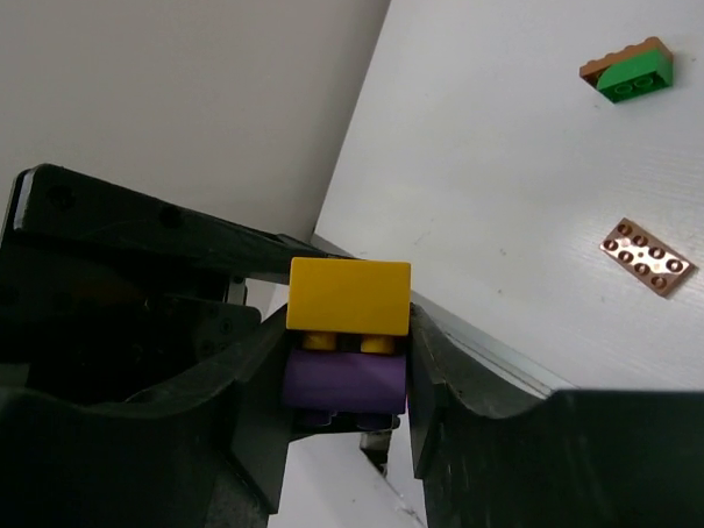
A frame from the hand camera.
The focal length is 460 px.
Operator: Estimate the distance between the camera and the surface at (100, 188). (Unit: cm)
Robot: 14.3 centimetres
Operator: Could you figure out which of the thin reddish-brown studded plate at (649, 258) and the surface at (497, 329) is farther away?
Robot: the surface at (497, 329)
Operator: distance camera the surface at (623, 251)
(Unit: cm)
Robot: 35.6 centimetres
